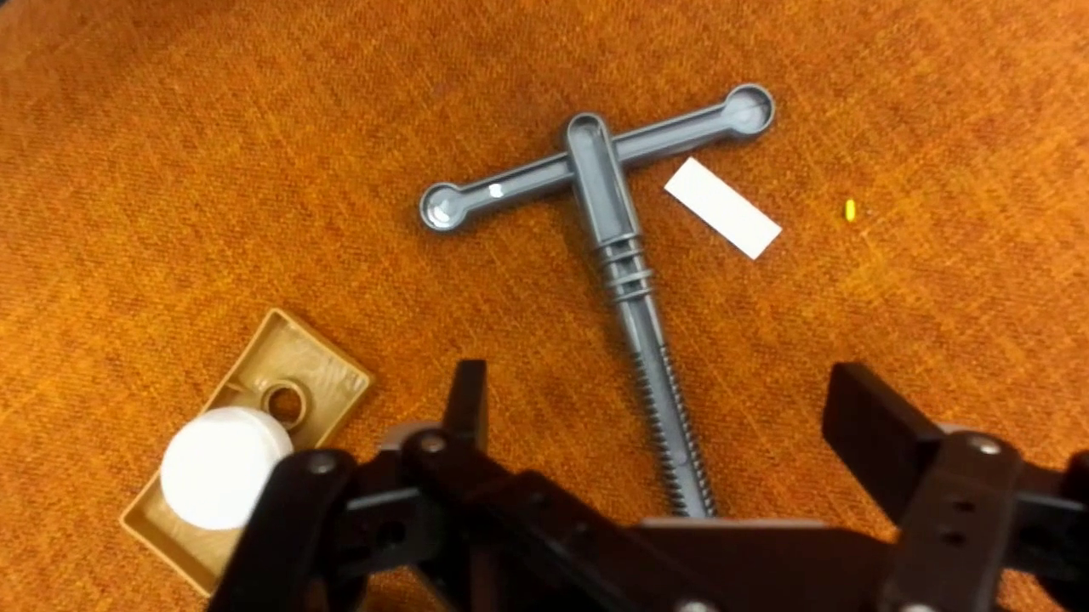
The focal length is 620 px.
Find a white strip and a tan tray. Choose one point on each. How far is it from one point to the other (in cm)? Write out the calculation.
White strip: pixel (698, 188), depth ~ 19.5 cm
Tan tray: pixel (296, 379), depth ~ 20.3 cm
Difference across the image ~ 14.2 cm
Depth difference = 20.3 - 19.5 = 0.8 cm
Distance = sqrt(difference across the image**2 + depth difference**2) = sqrt(14.2**2 + 0.8**2) = 14.2 cm
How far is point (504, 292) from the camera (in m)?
0.20
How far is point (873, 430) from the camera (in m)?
0.14
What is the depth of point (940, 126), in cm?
19.2
